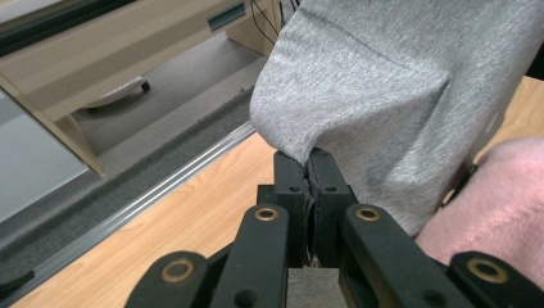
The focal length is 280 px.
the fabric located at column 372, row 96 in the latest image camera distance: 5.5 in
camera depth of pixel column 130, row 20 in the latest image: 42.6 in
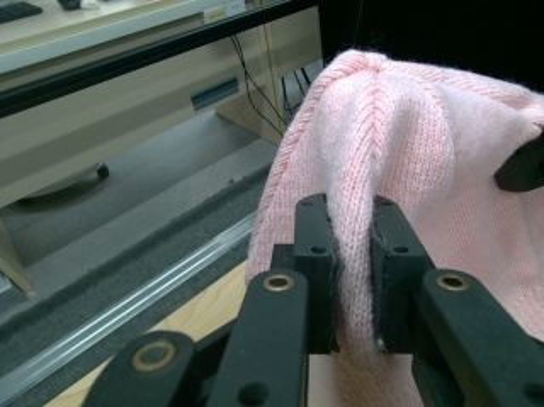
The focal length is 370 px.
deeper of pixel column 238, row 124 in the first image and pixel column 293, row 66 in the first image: pixel column 238, row 124 in the first image
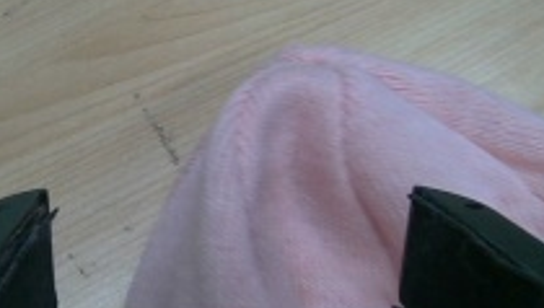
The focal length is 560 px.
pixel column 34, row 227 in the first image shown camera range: 45.1 in
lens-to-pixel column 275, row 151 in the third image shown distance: 7.0 in
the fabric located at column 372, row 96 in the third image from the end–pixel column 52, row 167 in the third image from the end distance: 54.1 in
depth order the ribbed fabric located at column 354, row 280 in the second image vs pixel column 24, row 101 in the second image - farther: pixel column 24, row 101 in the second image
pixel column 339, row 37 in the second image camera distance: 57.8 in
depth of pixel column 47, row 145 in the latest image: 6.8 in
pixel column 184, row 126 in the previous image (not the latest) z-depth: 80.7 in
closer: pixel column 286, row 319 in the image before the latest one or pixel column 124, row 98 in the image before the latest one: pixel column 286, row 319 in the image before the latest one
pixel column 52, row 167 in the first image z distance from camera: 44.4 in
